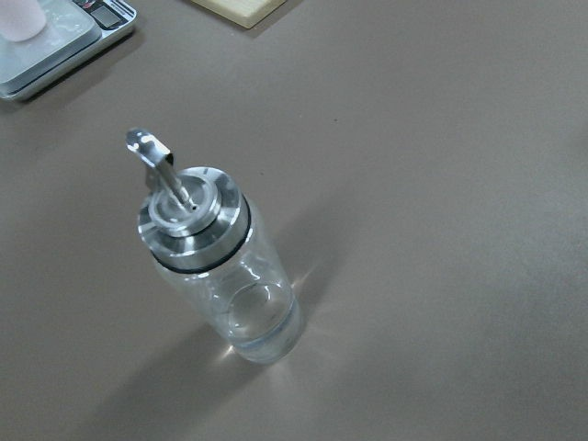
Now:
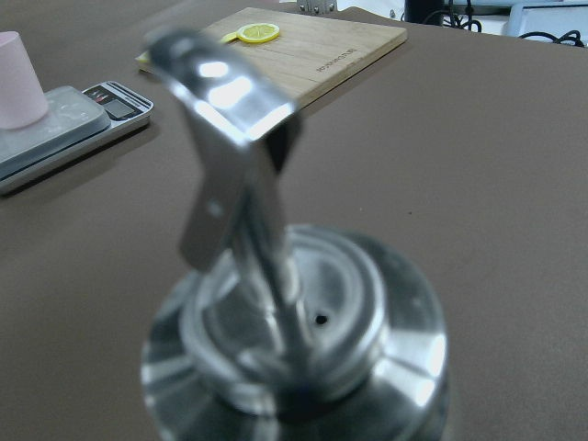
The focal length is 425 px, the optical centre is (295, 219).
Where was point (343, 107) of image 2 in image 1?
[300, 16]
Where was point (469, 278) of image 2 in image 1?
[364, 170]
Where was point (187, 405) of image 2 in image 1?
[153, 233]
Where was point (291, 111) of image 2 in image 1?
[168, 152]
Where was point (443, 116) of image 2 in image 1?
[380, 28]
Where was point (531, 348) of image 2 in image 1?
[390, 216]
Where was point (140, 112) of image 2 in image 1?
[125, 21]
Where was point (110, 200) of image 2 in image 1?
[111, 106]
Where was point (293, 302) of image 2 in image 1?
[186, 200]
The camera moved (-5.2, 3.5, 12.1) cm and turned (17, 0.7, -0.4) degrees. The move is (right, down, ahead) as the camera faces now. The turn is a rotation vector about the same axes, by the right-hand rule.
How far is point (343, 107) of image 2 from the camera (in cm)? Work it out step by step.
Same point in image 1: (300, 16)
Lens distortion: small
Corrected for the turn = (300, 16) rotated by (-17, -0.7, 0.4) degrees = (295, 155)
Parallax in x = 295 - 343 = -48 px
Pixels from centre = 295 - 295 = 0 px
Depth = (focal length * move right - pixels from centre * move ahead) / parallax = (425 * (-5.2) - 0 * 12.1) / (-48) = (-2210 - 0) / (-48) = -2210 / (-48) = 46.0 cm
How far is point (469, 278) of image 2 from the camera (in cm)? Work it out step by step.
Same point in image 1: (364, 170)
Lens distortion: small
Corrected for the turn = (364, 170) rotated by (-17, -0.7, 0.4) degrees = (359, 298)
Parallax in x = 359 - 469 = -110 px
Pixels from centre = 359 - 295 = 64 px
Depth = (focal length * move right - pixels from centre * move ahead) / parallax = (425 * (-5.2) - 64 * 12.1) / (-110) = (-2210 - 774.4) / (-110) = -2984.4 / (-110) = 27.1 cm
